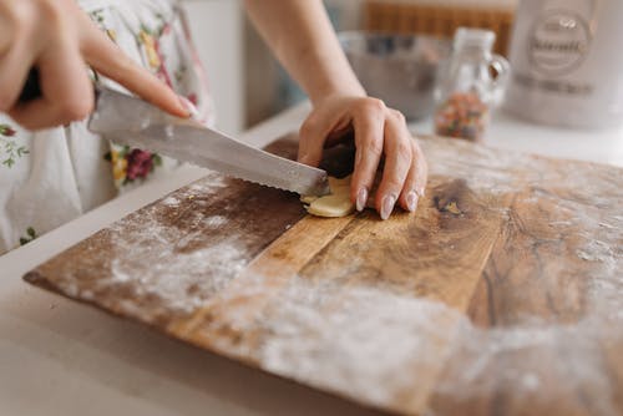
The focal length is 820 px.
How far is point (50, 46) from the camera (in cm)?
53.5
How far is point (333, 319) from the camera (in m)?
0.558
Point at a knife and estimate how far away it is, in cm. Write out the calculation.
Location: (192, 142)
Edge pixels: (28, 85), (327, 189)
Size in pixels = √((327 - 28)² + (189 - 85)²) = 317 px
Actual size ≈ 25.1 cm
Distance = focal length · actual size / size in pixels = 820 · 25.1 / 317 = 64.9 cm
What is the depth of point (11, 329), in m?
0.591
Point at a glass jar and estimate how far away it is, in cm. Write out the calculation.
Location: (470, 86)
Edge pixels: (457, 136), (484, 30)
Size in pixels = √((484 - 457)² + (136 - 30)²) = 109 px
Actual size ≈ 12.4 cm
Distance = focal length · actual size / size in pixels = 820 · 12.4 / 109 = 93.3 cm
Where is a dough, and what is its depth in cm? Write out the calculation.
Location: (332, 199)
Edge pixels: (308, 212), (349, 192)
Size in pixels = √((349 - 308)² + (212 - 192)²) = 46 px
Actual size ≈ 3.8 cm
Distance = focal length · actual size / size in pixels = 820 · 3.8 / 46 = 67.7 cm
